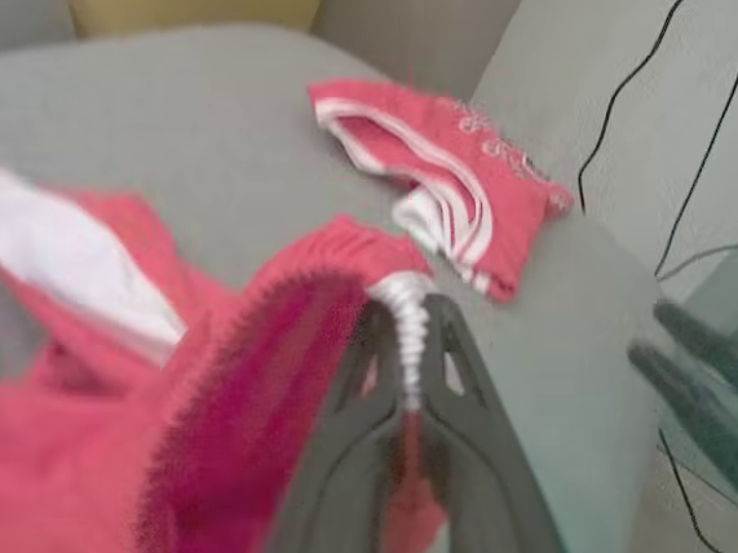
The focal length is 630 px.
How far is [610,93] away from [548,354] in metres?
0.578

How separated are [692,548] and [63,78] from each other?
0.889 metres

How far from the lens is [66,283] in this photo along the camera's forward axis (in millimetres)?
251

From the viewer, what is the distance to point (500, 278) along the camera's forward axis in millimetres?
417

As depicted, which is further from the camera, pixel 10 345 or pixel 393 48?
pixel 393 48

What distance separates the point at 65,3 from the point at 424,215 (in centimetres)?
48.3

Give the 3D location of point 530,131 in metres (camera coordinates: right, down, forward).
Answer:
(0.244, -0.220, 0.935)

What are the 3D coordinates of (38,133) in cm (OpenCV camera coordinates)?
(-18.9, -8.2, 36.9)

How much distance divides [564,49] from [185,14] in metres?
0.504

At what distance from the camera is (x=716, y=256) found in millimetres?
866

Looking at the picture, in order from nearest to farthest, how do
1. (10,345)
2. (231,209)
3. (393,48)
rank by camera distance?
(10,345) < (231,209) < (393,48)

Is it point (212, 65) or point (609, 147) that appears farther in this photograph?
point (609, 147)

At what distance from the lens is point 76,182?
345 mm

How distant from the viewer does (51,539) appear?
20.6 cm

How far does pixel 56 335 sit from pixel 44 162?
139 millimetres

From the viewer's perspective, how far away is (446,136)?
518 mm

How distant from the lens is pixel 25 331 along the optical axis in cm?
27.3

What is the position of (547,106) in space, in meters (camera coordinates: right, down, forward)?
(0.262, -0.250, 0.908)

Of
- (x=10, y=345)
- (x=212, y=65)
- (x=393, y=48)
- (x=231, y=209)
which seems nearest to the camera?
(x=10, y=345)

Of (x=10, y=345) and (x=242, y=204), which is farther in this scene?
(x=242, y=204)

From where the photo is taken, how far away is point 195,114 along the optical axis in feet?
1.464

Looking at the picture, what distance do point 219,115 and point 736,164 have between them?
2.274 feet

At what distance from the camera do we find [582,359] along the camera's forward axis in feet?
1.402
